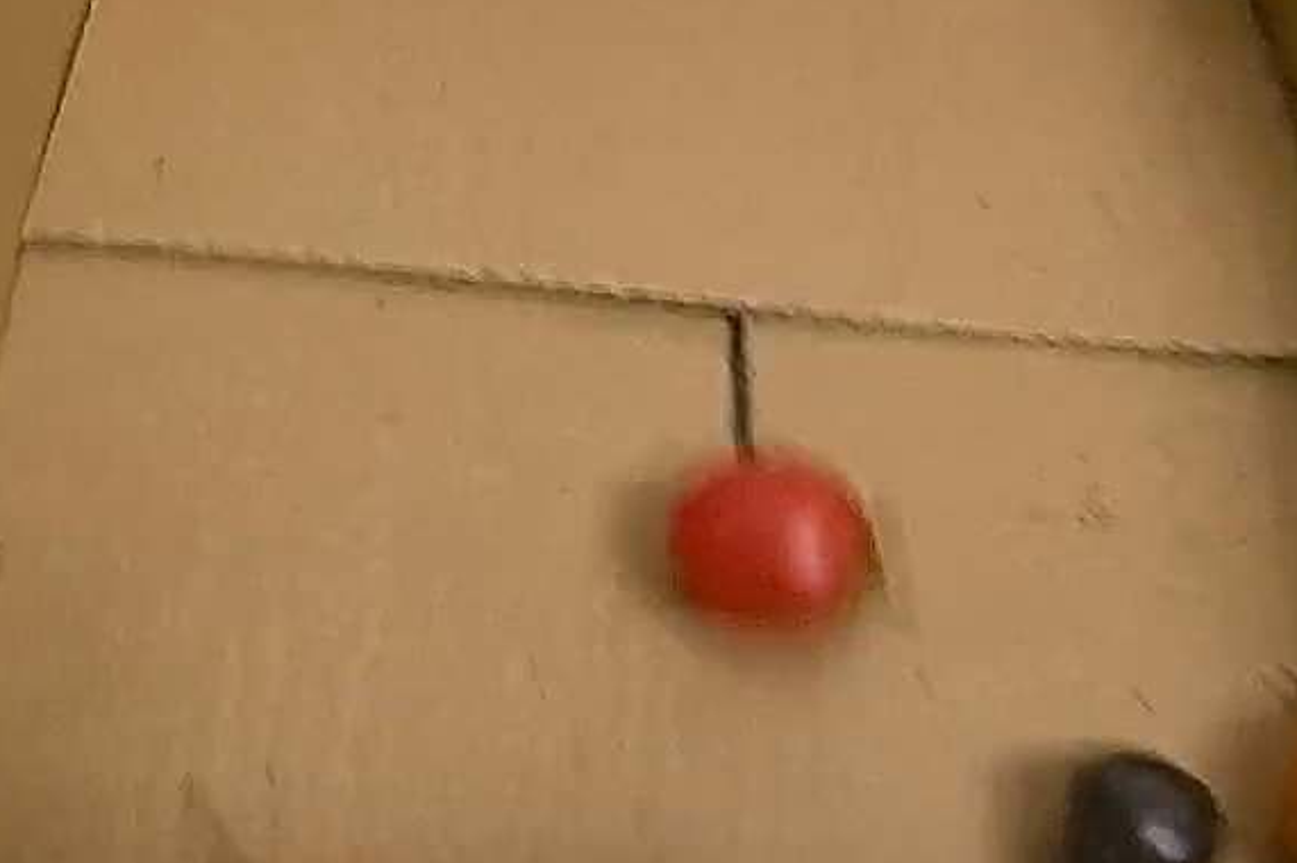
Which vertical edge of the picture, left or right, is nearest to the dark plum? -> right
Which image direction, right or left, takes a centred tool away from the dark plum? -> left
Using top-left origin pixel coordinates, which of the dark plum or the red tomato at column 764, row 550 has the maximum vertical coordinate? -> the dark plum
